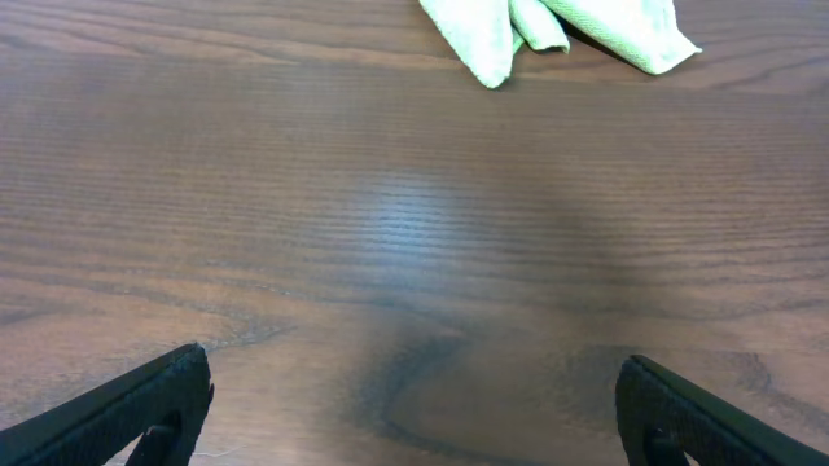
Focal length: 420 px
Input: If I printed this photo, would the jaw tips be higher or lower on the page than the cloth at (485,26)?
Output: lower
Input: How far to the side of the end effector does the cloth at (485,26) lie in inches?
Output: right 1.9
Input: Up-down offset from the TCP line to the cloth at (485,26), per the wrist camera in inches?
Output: up 3.1
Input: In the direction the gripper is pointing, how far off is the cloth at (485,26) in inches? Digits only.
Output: 9.5
